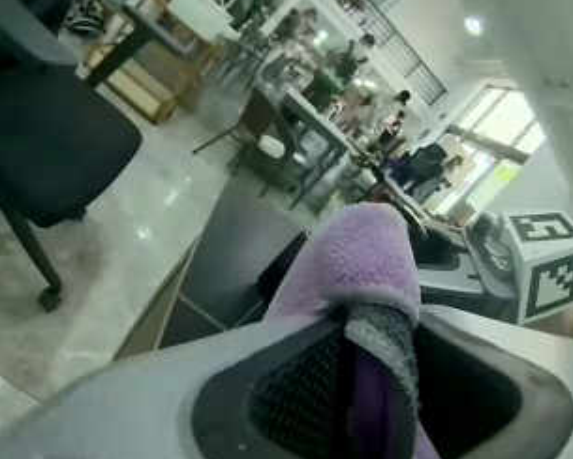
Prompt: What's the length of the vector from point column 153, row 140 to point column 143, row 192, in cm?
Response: Close to 52.6cm.

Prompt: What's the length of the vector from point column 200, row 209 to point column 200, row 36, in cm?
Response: Close to 110.2cm.

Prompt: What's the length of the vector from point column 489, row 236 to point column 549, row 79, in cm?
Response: Close to 360.4cm.

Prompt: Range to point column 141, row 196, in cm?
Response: About 141.8cm from the camera.

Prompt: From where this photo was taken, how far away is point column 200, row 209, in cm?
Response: Maybe 168.0cm.

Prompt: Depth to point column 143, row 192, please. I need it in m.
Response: 1.441m.

